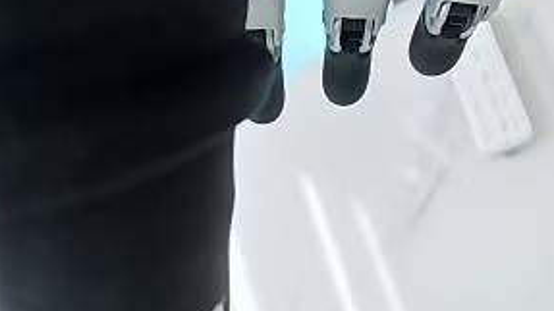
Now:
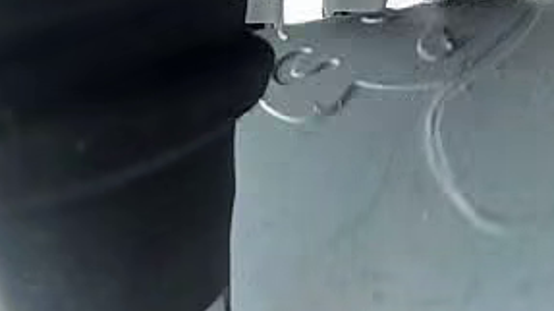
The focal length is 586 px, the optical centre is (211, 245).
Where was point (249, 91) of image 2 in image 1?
on the gripper
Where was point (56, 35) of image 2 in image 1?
on the gripper
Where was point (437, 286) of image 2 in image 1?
out of view
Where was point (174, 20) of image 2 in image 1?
on the gripper
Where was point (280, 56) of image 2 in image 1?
on the gripper
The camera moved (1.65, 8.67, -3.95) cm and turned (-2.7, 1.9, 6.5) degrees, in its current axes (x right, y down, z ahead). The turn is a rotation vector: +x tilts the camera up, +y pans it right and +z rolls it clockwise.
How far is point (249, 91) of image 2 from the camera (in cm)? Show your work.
Same point in image 1: it moves with the camera, so can't triangulate
Estimated depth: about 6.8 cm
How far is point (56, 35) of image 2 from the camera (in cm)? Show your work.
Same point in image 1: it moves with the camera, so can't triangulate
Estimated depth: about 5.3 cm
